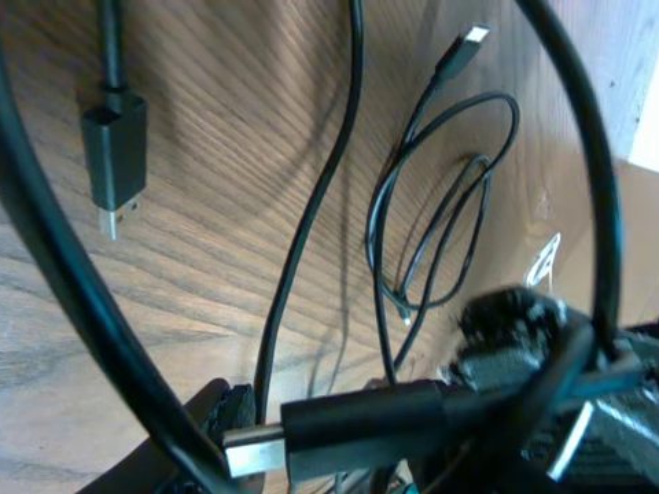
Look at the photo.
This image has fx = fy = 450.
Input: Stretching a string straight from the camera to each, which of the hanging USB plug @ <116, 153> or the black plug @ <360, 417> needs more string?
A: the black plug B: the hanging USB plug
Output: B
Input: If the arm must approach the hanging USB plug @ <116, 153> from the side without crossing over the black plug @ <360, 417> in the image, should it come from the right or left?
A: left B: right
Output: A
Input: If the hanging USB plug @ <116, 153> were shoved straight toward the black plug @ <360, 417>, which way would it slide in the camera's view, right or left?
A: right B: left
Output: A
